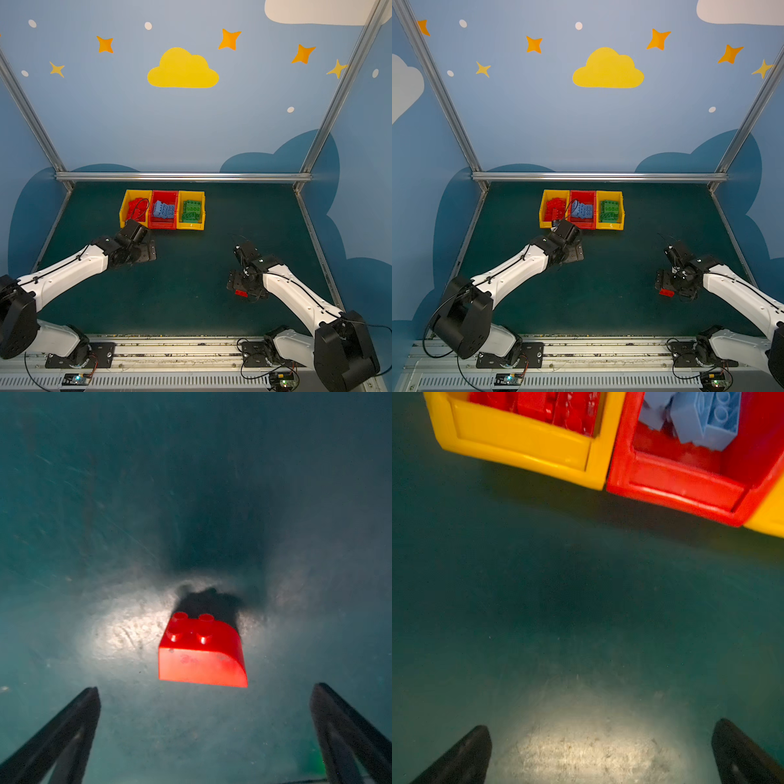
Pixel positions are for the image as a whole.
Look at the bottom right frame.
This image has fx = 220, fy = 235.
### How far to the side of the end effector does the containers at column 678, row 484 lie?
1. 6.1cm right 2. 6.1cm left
1

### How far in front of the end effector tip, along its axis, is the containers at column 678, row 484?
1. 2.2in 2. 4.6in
2

